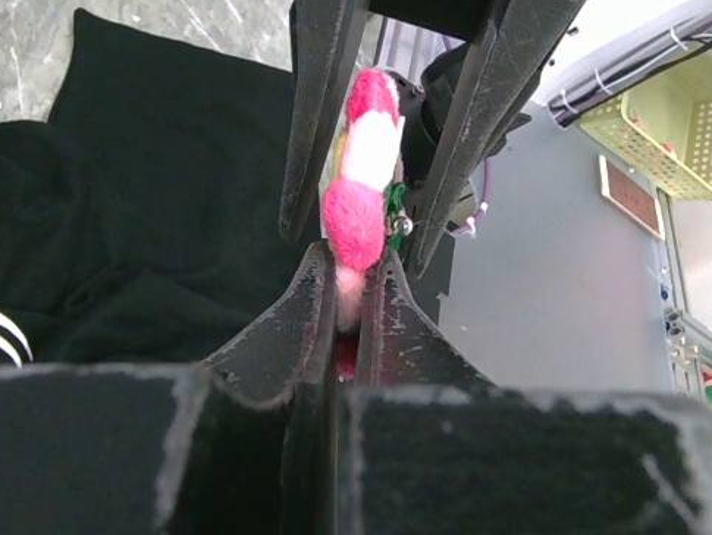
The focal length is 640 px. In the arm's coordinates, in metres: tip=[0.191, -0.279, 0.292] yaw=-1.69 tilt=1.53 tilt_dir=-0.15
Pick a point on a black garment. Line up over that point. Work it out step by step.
Black garment: at (84, 222)
Going straight down, the gripper lands at: (56, 465)
Gap right in the image ≈ -0.026 m (as if seen from straight overhead; perspective puts the point's pixel right of the landing spot)
Gap up in the image ≈ 0.134 m
Image right, in the arm's axes = (cos(yaw), sin(yaw)) = (cos(-1.69), sin(-1.69)) = (-0.119, -0.993)
Image up, in the arm's axes = (-sin(yaw), cos(yaw)) = (0.993, -0.119)
Move = gap right × image right + gap up × image up = -0.026 × (-0.119, -0.993) + 0.134 × (0.993, -0.119) = (0.136, 0.010) m
Goal = tip + move = (0.191, -0.279) + (0.136, 0.010) = (0.327, -0.269) m
Length of the move = √(0.136² + 0.010²) = 0.136 m
Lined up already (within 0.02 m)? 0.136 ≥ 0.02, so no
